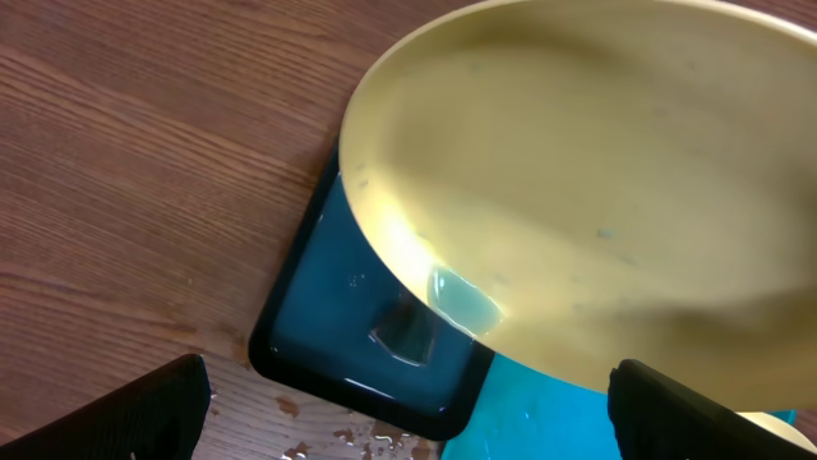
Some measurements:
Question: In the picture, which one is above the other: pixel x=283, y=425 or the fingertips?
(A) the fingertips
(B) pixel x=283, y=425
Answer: A

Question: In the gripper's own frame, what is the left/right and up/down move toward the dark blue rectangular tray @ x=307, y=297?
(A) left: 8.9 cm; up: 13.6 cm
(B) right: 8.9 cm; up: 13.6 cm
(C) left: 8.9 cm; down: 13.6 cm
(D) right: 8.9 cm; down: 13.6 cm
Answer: C

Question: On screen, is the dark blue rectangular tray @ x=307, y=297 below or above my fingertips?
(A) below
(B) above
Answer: B

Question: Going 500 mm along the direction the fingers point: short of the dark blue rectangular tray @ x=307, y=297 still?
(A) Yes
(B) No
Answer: B

